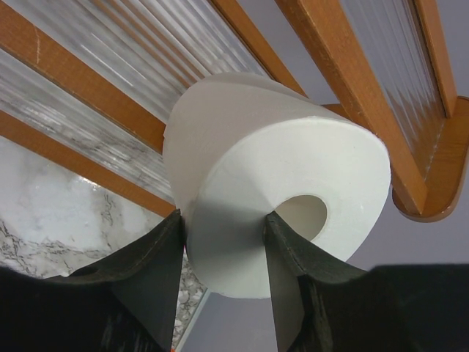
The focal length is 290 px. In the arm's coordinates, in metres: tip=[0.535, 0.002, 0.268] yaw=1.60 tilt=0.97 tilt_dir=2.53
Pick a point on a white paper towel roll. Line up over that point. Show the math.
White paper towel roll: at (293, 168)
Spot straight below the gripper: (224, 215)
Gap right in the picture ≈ 0.011 m
Gap up in the picture ≈ 0.027 m
Picture right, in the arm's axes = (cos(yaw), sin(yaw)) = (cos(1.60), sin(1.60)) = (-0.029, 1.000)
Picture up, in the arm's axes = (-sin(yaw), cos(yaw)) = (-1.000, -0.029)
Move = gap right × picture right + gap up × picture up = 0.011 × (-0.029, 1.000) + 0.027 × (-1.000, -0.029) = (-0.027, 0.010) m
New position = tip + move = (0.535, 0.002) + (-0.027, 0.010) = (0.508, 0.012) m
Distance to move = √((-0.027)² + 0.010²) = 0.029 m
Already lined up (within 0.02 m)? 0.029 ≥ 0.02, so no
